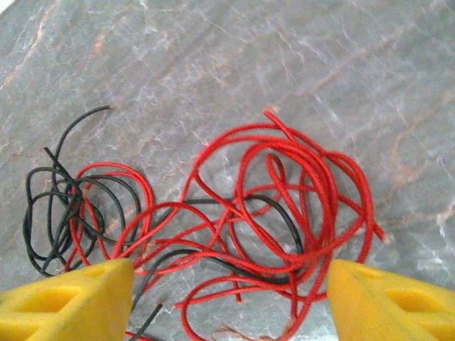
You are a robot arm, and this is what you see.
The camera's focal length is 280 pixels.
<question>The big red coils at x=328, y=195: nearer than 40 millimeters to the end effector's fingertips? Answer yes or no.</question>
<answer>no</answer>
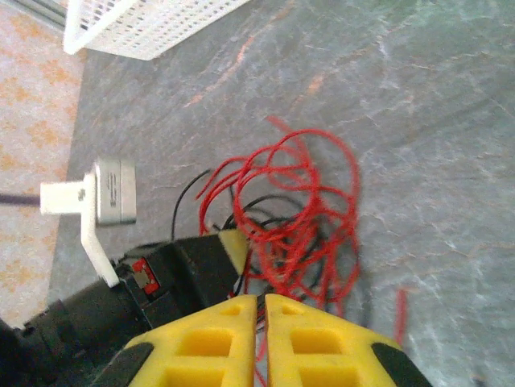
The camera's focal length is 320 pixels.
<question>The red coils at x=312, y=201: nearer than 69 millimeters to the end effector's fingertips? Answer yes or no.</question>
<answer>no</answer>
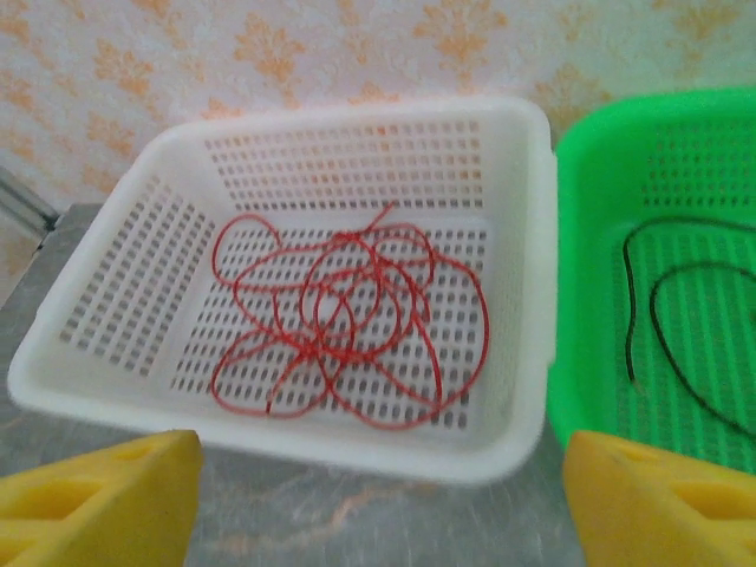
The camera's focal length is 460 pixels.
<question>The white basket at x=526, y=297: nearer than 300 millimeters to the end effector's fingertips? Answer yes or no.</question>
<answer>yes</answer>
